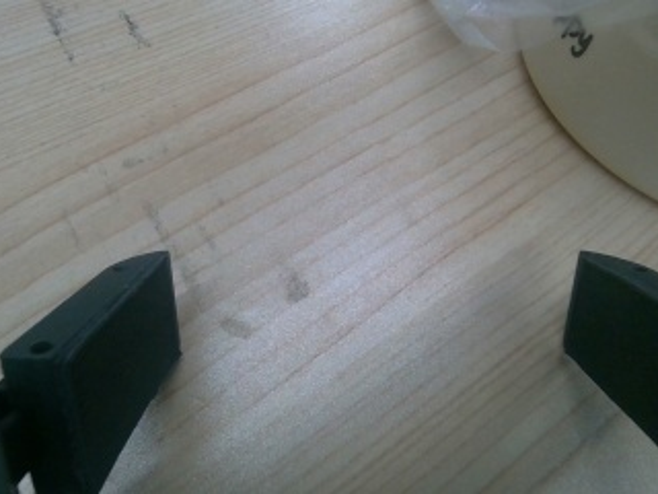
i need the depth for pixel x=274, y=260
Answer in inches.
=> 4.5 in
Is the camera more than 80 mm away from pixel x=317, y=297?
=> yes
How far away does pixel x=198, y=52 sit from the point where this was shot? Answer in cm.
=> 14.2 cm
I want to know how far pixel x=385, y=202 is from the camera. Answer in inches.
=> 4.9 in
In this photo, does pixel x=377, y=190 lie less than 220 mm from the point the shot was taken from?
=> yes
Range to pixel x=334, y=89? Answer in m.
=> 0.138 m
